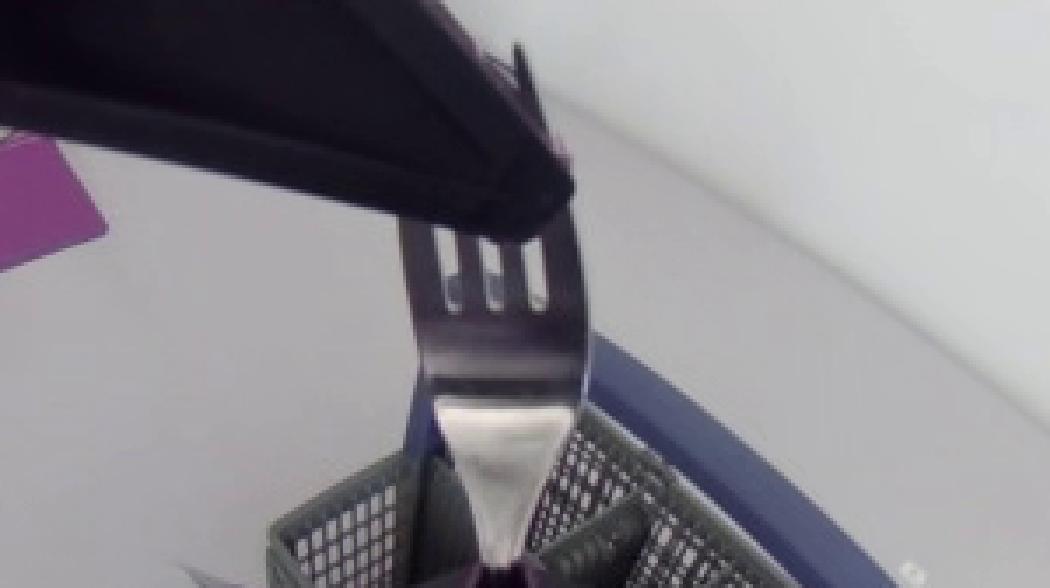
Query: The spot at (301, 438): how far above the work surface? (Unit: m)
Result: It's 0.000 metres up.
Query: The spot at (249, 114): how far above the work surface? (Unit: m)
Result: Its height is 0.313 metres.
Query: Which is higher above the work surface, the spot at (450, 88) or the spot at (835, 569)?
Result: It's the spot at (450, 88).
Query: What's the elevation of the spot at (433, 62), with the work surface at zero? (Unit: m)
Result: Its height is 0.321 metres.
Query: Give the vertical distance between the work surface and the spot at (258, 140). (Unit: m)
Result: Its height is 0.310 metres.
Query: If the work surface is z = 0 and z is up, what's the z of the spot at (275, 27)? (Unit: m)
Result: It's 0.323 metres up.
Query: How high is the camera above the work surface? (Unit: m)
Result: It's 0.351 metres up.
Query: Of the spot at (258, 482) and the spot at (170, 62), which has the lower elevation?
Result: It's the spot at (258, 482).
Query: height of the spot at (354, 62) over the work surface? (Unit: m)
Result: It's 0.320 metres up.
